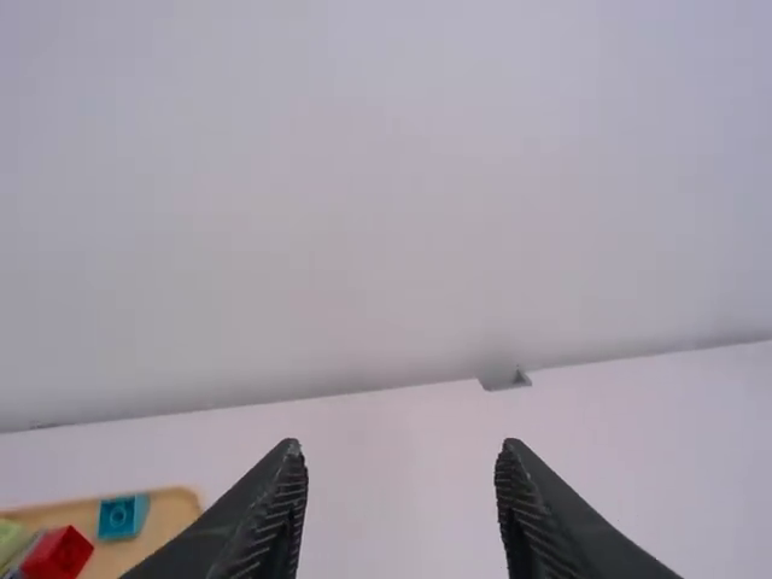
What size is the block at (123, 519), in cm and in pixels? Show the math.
Real size ≈ 3.4 cm
Opposite edges: (123, 497), (123, 538)
Apparent size = 538 − 497 = 41 px
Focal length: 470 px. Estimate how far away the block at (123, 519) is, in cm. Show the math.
Depth = focal length × real size / apparent size = 470 × 3.4 / 41 = 39.0 cm
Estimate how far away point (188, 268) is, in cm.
52.8
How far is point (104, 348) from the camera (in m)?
0.549
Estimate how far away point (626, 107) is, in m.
0.541
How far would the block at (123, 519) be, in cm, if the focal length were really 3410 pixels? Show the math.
Depth = focal length × real size / apparent size = 3410 × 3.4 / 41 = 282.8 cm
